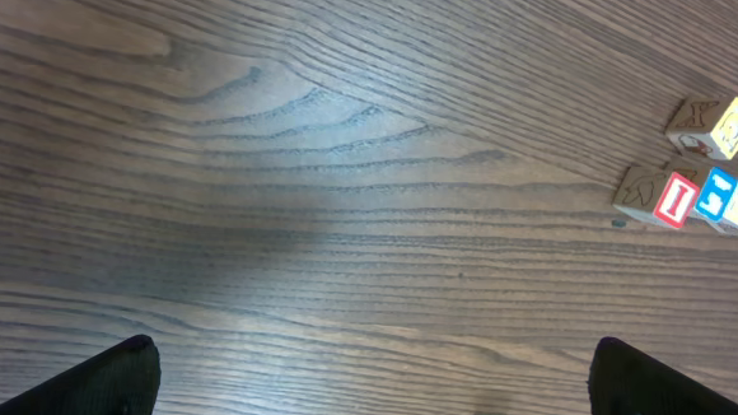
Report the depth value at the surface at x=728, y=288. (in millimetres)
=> around 348 mm
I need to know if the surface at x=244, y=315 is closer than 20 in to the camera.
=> yes
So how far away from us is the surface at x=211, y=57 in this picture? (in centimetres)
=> around 18.8 cm
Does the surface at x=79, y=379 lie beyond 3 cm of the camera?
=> yes
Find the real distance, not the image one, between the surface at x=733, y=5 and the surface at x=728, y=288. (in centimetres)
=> around 22.4 cm
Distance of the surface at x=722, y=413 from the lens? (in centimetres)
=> around 6.2 cm
